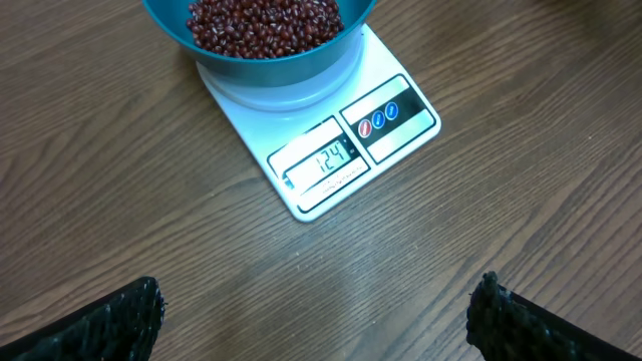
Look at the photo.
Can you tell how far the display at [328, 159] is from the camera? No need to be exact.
Approximately 27 centimeters.
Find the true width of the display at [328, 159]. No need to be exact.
I'd estimate 2 centimeters.
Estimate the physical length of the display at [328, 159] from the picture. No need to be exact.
It's about 5 centimeters long.
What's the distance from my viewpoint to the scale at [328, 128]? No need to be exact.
The scale at [328, 128] sits about 27 centimeters away.
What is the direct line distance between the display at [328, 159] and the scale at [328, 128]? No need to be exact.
3 centimeters or so.
